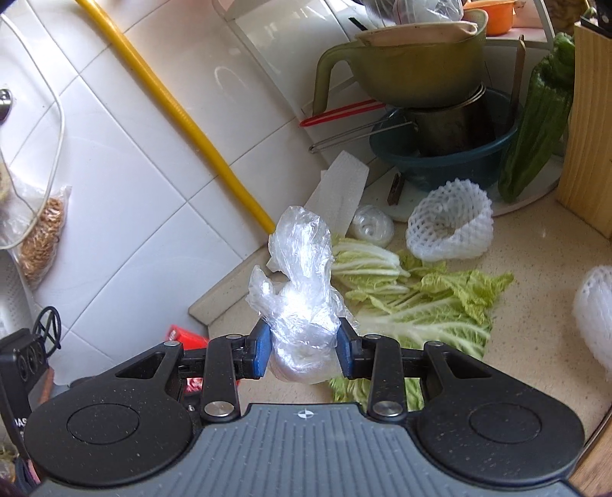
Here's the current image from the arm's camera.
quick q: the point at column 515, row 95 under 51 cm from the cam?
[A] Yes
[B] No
[A]
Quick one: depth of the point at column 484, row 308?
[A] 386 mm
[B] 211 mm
[B]
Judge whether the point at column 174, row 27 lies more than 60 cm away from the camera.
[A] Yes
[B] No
[B]
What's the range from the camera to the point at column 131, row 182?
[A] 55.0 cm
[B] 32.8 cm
[B]
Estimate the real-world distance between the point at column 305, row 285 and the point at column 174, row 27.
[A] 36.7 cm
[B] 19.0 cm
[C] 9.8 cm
[A]
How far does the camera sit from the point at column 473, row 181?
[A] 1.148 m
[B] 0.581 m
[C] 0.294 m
[C]
